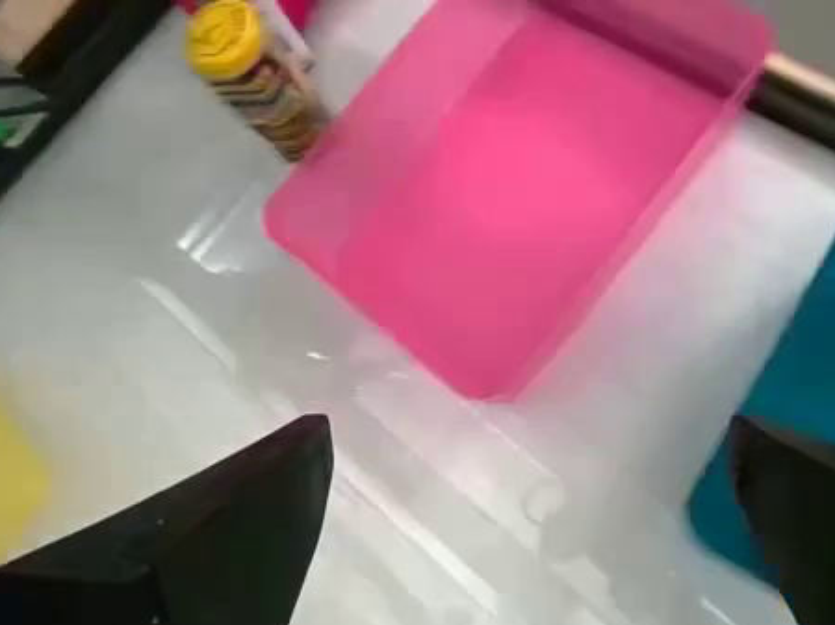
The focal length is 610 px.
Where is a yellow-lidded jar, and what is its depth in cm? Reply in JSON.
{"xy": [231, 43], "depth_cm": 34.1}
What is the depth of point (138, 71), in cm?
50.9
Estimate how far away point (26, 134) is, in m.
0.498
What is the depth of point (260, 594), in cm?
8.0
